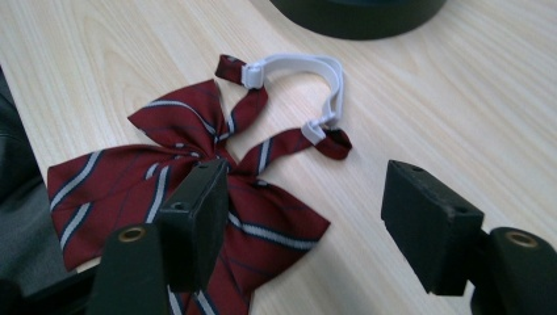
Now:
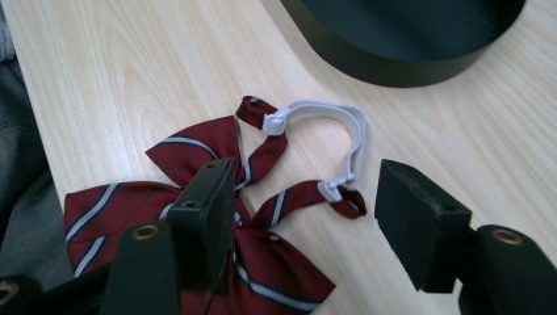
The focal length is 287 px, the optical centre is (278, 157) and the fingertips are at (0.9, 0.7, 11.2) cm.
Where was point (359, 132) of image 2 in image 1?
[336, 79]
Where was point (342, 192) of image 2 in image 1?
[325, 130]
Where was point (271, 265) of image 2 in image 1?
[262, 208]
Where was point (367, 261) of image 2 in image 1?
[359, 197]
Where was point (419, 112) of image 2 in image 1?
[392, 59]
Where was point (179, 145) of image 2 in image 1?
[161, 107]
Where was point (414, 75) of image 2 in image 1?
[383, 26]
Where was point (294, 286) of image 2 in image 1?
[288, 227]
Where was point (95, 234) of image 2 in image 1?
[80, 201]
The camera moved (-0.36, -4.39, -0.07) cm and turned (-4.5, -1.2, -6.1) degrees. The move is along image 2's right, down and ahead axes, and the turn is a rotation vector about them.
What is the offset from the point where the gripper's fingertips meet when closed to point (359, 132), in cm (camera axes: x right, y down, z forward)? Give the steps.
Same point in image 1: (336, 79)
Lens distortion: small
With the camera's turn undone = (336, 79) rotated by (4.5, 1.2, 6.1) degrees = (353, 61)
Disparity in y = 61 - 132 = -71 px
Pixels from centre = 61 - 157 = -96 px
Depth = (focal length * move down - pixels from centre * move ahead) / disparity = (287 * (-4.39) - (-96) * (-0.07)) / (-71) = (-1259.93 - 6.72) / (-71) = -1266.65 / (-71) = 17.8 cm
Right of the camera = (x - centre x) * depth / focal length = (359 - 278) * 17.8 / 287 = 5.0 cm
Down from the camera = (y - centre y) * depth / focal length = (132 - 157) * 17.8 / 287 = -1.6 cm
From the fingertips = (right, down, depth) - fingertips = (5.0, -1.6, 17.8) - (0.9, 0.7, 11.2) = (4.1, -2.3, 6.6) cm
Between the fingers? no
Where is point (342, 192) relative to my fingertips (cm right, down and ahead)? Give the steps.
Same point in image 1: (325, 130)
Lens distortion: small
With the camera's turn undone = (325, 130) rotated by (4.5, 1.2, 6.1) degrees = (336, 113)
Disparity in y = 113 - 192 = -79 px
Pixels from centre = 113 - 157 = -44 px
Depth = (focal length * move down - pixels from centre * move ahead) / disparity = (287 * (-4.39) - (-44) * (-0.07)) / (-79) = (-1259.93 - 3.08) / (-79) = -1263.01 / (-79) = 16.0 cm
Right of the camera = (x - centre x) * depth / focal length = (342 - 278) * 16.0 / 287 = 3.6 cm
Down from the camera = (y - centre y) * depth / focal length = (192 - 157) * 16.0 / 287 = 2.0 cm
From the fingertips = (right, down, depth) - fingertips = (3.6, 2.0, 16.0) - (0.9, 0.7, 11.2) = (2.7, 1.3, 4.8) cm
Between the fingers? no
